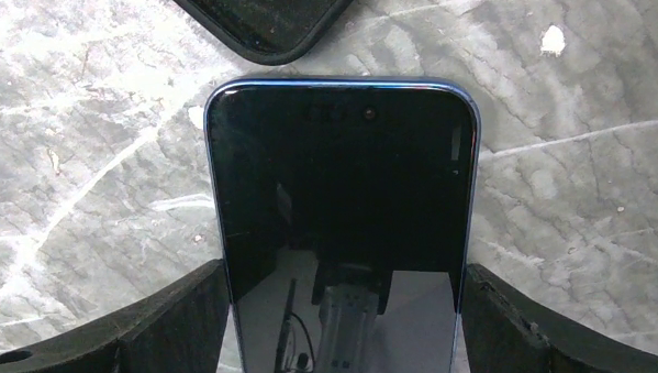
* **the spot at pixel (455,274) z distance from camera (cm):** 14
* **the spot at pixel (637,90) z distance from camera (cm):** 12
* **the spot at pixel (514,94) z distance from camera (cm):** 13
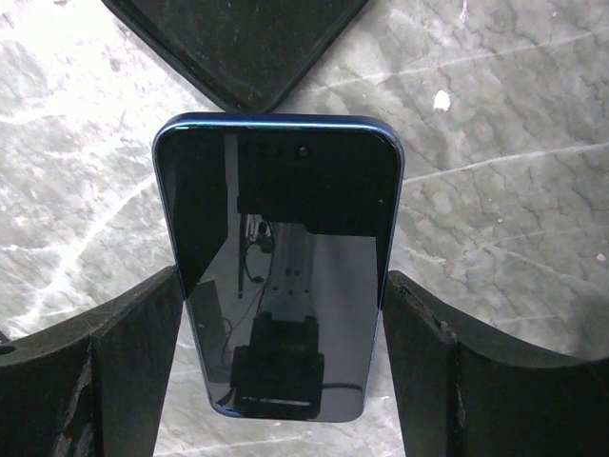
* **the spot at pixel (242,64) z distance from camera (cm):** 15
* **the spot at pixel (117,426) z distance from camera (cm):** 9
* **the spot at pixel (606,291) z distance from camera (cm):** 18
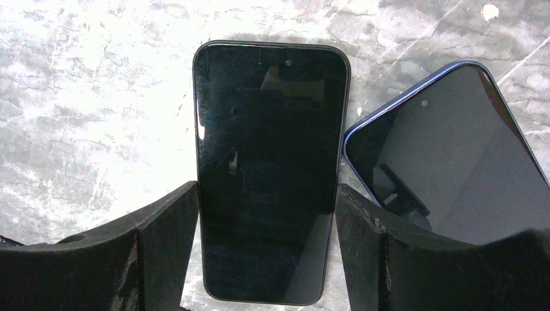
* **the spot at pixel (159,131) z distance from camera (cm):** 15
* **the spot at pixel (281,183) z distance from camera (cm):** 14
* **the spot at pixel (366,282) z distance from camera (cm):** 10
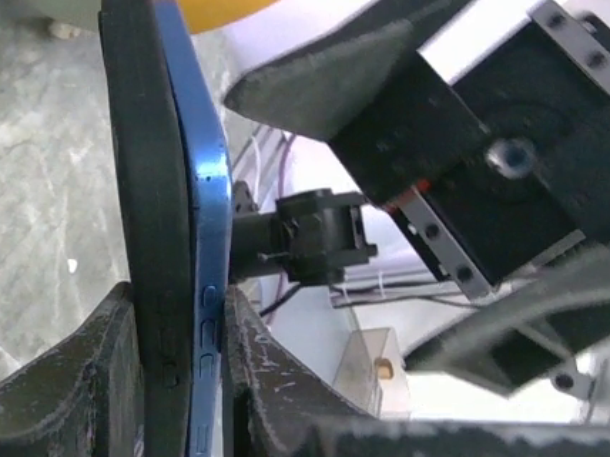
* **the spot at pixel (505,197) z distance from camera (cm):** 24
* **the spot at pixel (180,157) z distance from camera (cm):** 11
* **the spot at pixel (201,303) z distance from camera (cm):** 13
